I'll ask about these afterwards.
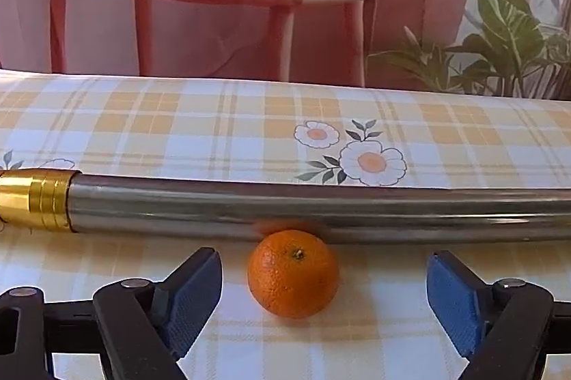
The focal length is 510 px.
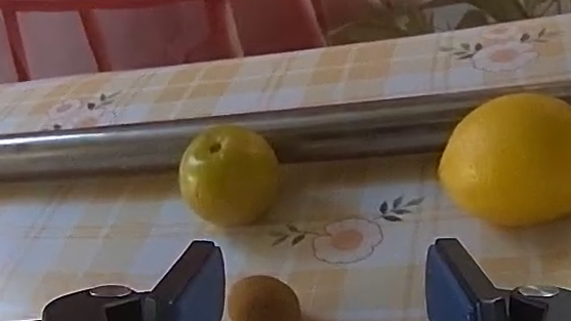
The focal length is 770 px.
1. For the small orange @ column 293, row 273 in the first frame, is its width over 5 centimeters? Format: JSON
{"estimate": false}
